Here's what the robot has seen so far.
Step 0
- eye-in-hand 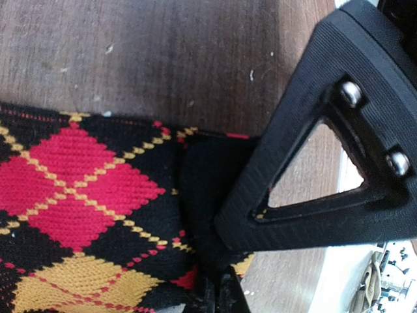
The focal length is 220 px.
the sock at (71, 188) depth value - 5.2 cm
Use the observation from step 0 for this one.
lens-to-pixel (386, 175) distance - 4.7 cm
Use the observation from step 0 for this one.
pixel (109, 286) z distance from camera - 6.1 cm
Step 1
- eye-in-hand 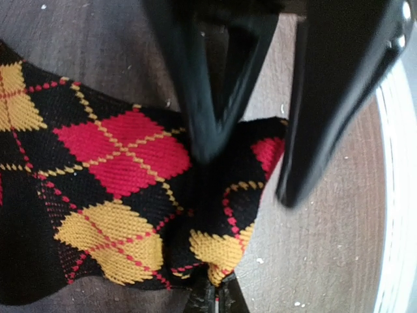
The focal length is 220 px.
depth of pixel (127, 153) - 7.9 cm
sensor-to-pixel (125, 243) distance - 7.4 cm
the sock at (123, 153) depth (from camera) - 7.9 cm
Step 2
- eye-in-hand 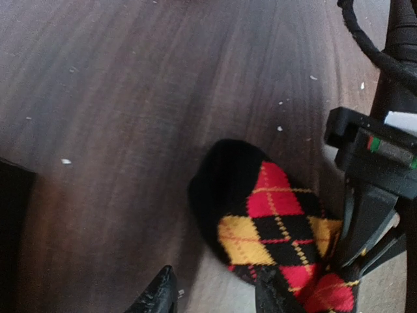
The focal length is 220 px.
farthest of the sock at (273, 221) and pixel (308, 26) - pixel (308, 26)
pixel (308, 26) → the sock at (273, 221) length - 20.2 cm
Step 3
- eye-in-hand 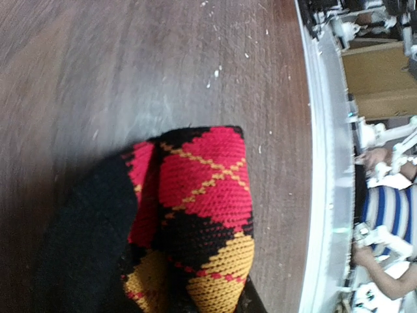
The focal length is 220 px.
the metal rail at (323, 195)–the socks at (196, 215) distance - 28.0 cm
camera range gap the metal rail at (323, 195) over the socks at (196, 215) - 22.5 cm
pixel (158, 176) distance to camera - 7.3 cm
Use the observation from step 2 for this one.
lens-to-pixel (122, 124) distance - 13.6 cm
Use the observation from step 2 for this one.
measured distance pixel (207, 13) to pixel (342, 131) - 16.0 cm
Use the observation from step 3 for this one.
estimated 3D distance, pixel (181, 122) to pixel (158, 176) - 3.5 cm
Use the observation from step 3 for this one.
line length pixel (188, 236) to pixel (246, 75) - 11.8 cm
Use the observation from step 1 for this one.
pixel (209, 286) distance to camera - 7.6 cm
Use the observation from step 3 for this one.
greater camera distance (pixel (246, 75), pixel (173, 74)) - pixel (246, 75)
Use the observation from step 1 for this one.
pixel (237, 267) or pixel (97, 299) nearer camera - pixel (97, 299)
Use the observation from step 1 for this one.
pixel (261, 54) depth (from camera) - 9.1 cm
